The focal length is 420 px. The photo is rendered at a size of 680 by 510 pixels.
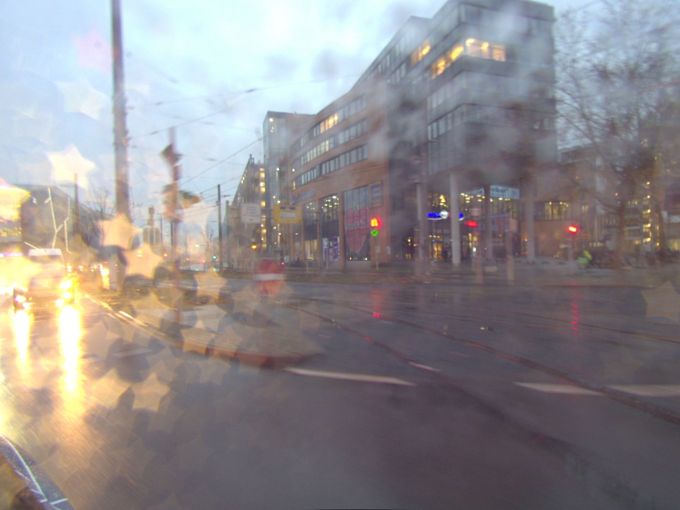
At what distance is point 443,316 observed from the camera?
35.3 ft

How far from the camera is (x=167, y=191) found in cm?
1039

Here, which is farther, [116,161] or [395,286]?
[395,286]

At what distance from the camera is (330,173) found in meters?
63.4

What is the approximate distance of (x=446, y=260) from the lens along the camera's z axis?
4869 centimetres

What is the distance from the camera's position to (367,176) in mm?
54205

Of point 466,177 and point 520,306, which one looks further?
point 466,177

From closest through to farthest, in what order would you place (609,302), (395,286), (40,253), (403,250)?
1. (609,302)
2. (395,286)
3. (40,253)
4. (403,250)

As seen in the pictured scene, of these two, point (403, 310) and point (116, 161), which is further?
point (116, 161)

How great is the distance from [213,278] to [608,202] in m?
35.0

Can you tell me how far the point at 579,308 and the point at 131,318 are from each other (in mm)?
11733

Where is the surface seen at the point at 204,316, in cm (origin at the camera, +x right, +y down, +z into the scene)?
(-349, 156, 1117)

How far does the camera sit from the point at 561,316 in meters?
9.94

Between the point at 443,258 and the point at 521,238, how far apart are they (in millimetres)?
31315

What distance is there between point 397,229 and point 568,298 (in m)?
41.1

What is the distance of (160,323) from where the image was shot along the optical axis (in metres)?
10.3

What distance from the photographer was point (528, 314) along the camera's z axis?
10491 mm

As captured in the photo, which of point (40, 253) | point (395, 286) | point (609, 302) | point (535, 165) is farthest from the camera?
point (535, 165)

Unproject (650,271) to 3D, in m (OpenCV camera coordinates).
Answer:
(21.73, 1.15, 28.61)

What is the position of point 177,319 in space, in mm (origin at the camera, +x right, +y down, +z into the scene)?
(-3905, 1523, 10457)

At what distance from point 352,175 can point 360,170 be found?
1.92 m

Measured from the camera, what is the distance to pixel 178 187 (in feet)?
33.8

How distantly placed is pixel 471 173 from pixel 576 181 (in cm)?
1599
